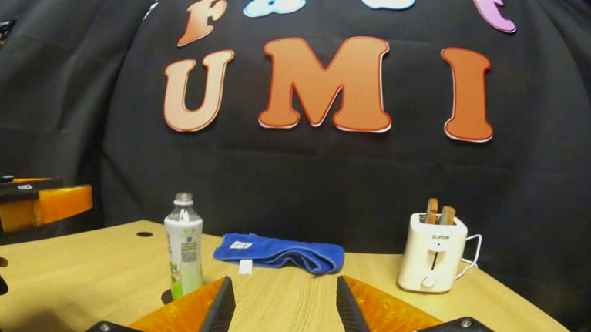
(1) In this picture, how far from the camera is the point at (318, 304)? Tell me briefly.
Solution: Maybe 39.7 cm.
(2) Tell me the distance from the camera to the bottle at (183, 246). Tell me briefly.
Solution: That's 33.7 cm.
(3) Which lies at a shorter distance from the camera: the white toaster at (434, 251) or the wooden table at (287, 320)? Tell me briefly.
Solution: The nearer one is the wooden table.
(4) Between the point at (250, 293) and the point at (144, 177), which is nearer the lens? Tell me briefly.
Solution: That's the point at (250, 293).
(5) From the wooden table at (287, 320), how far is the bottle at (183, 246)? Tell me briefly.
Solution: It's about 22.1 cm.
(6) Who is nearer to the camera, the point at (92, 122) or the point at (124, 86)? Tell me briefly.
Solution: The point at (92, 122) is closest.
